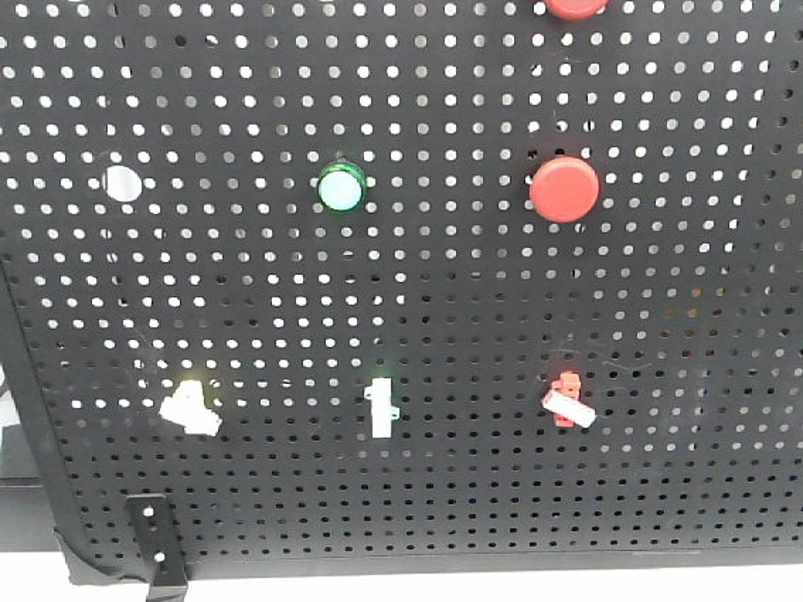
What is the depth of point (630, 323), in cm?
45.7
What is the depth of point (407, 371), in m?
0.47
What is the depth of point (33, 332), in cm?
45.0
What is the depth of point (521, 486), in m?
0.52
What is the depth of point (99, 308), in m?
0.45
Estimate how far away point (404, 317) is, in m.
0.45
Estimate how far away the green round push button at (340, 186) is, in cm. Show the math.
Physical size ~ 2.8 cm
Endpoints: (323, 169), (358, 204)
Apparent size = sqrt((358 - 323)**2 + (204 - 169)**2) = 49 px
Focal length ~ 700 px
Depth = focal length * physical size / apparent size = 700 * 2.8 / 49 = 40.0 cm
